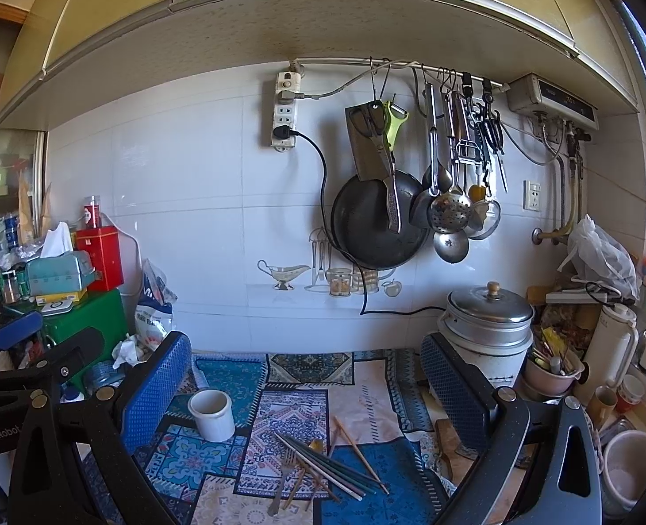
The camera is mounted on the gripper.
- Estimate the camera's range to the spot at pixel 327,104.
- roughly 58.8cm
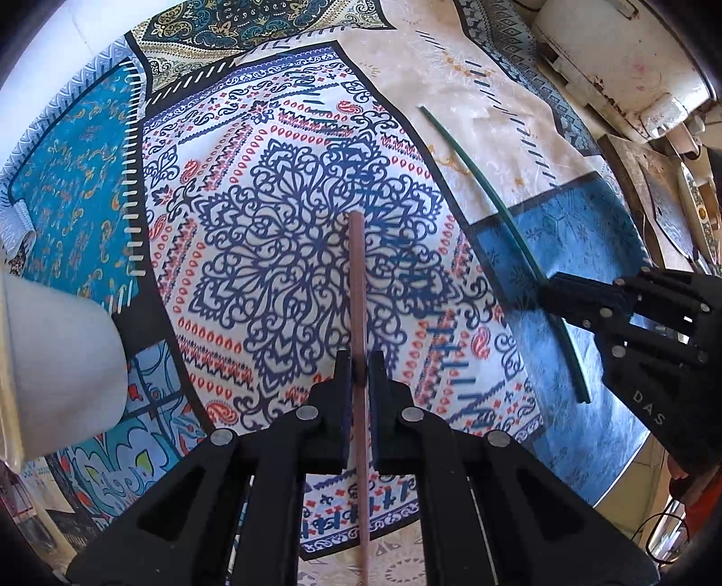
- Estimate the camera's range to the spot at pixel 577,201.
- roughly 16.7cm
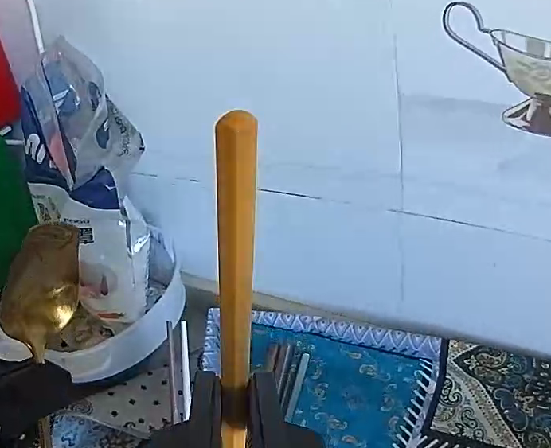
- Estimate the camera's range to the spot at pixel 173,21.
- roughly 35.9cm
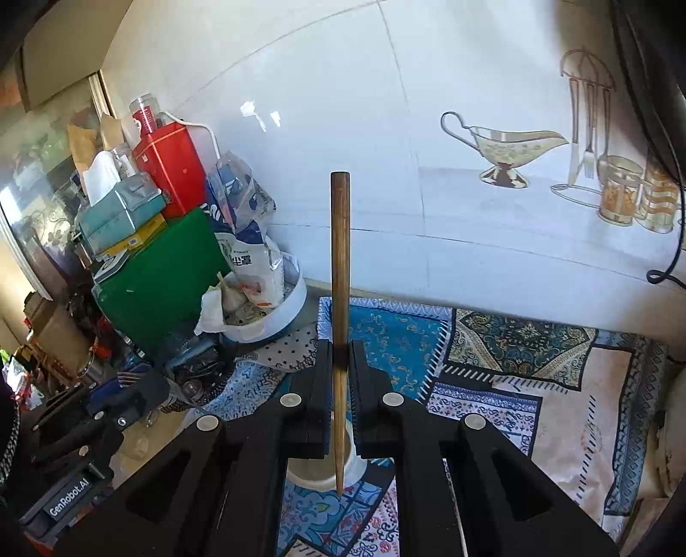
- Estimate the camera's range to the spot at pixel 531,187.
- roughly 20.5cm
